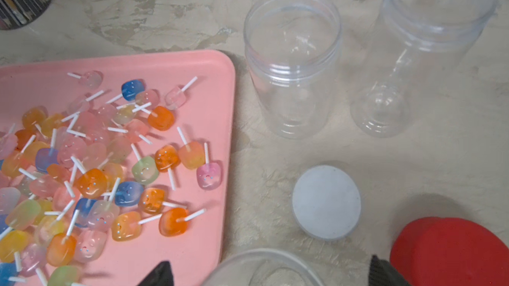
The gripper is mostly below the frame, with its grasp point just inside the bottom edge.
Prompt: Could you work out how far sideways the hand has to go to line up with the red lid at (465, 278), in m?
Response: About 0.117m to the right, I think.

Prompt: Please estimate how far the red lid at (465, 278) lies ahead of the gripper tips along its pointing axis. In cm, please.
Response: Approx. 4.1cm.

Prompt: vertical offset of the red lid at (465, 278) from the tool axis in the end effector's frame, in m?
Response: It's 0.056m down.

